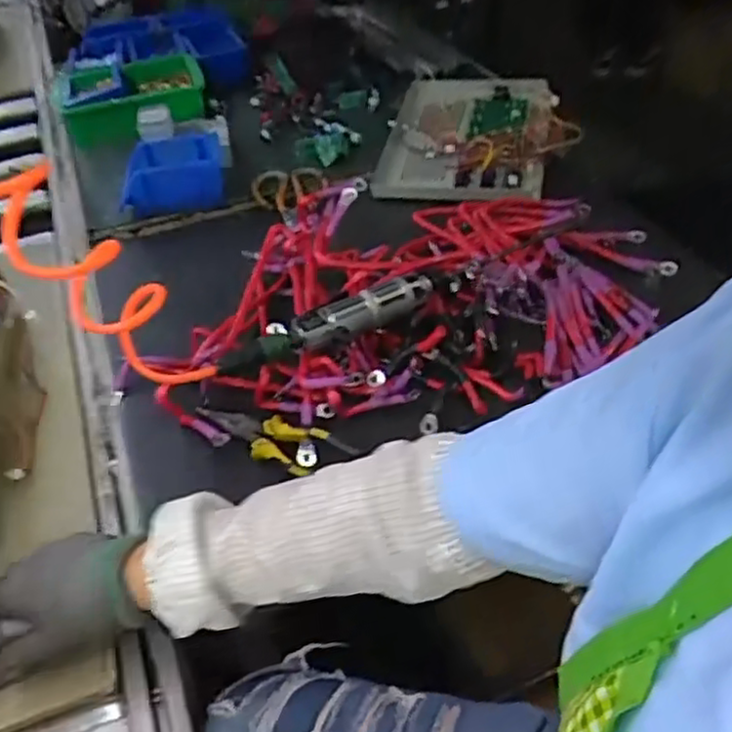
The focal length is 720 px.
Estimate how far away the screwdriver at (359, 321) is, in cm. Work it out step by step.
Edge pixels: (217, 367), (477, 267)
Physical span across the view ≈ 28.5 cm
Span in pixels = √((477 - 217)² + (367 - 267)²) = 279 px
Depth = focal length × physical span / span in pixels = 720 × 28.5 / 279 = 73.5 cm
